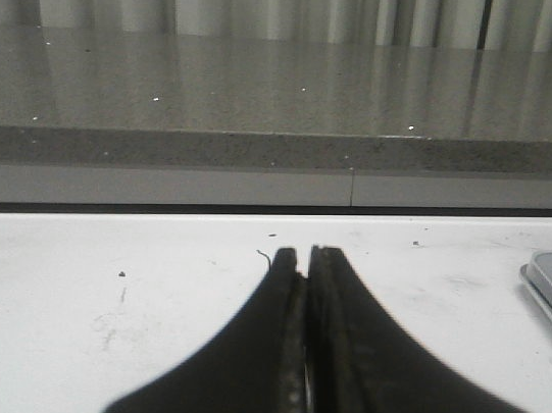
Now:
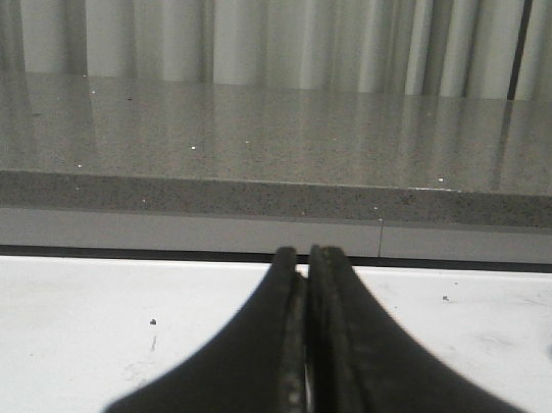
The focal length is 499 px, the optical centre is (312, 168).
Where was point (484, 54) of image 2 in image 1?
[454, 3]
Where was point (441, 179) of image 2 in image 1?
[411, 127]
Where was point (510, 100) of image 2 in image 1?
[480, 50]
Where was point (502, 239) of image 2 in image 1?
[471, 185]
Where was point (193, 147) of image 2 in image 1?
[156, 98]
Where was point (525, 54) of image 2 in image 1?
[495, 3]
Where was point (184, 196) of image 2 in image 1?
[148, 147]
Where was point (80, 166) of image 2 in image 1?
[35, 119]
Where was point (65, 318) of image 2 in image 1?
[28, 274]
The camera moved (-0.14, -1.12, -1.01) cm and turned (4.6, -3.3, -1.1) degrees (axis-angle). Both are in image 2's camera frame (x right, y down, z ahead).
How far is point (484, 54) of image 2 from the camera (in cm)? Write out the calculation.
In image 1: (454, 3)
Lens distortion: small
With the camera's turn undone = (454, 3) rotated by (-4.6, 3.3, 1.1) degrees = (485, 47)
Shift in y = 47 - 54 = -7 px, too small to triangulate
Estimated depth ≈ 108.8 cm
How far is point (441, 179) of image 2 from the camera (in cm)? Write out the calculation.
In image 1: (411, 127)
Lens distortion: small
With the camera's turn undone = (411, 127) rotated by (-4.6, 3.3, 1.1) degrees = (441, 169)
Shift in y = 169 - 179 = -10 px
Pixels from centre = 169 - 168 = 1 px
Depth = (focal length × move down - pixels from centre × move ahead) / shift = (499 × (-1.12) - 1 × (-1.01)) / (-10) = (-558.88 - (-1.01)) / (-10) = -557.87 / (-10) = 55.8 cm
